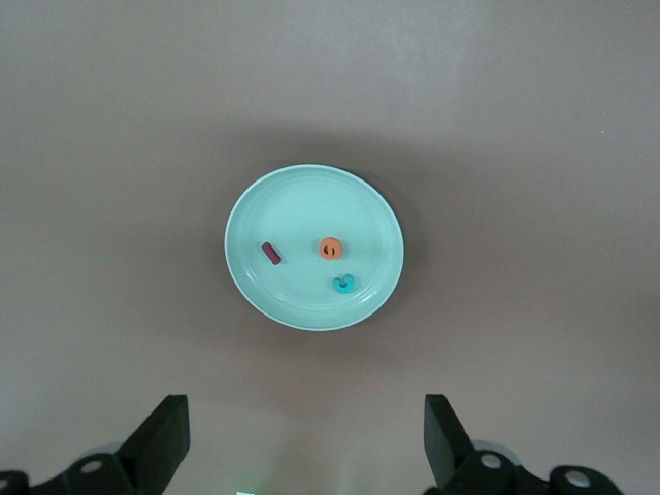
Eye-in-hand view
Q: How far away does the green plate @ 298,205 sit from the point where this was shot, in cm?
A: approximately 44.1 centimetres
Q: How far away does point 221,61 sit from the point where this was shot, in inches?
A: approximately 15.5 inches
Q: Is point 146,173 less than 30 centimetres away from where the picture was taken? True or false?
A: false
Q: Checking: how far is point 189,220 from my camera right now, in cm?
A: approximately 46.3 centimetres
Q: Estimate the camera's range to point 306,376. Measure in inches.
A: approximately 21.3 inches
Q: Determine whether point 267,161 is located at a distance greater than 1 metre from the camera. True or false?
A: false
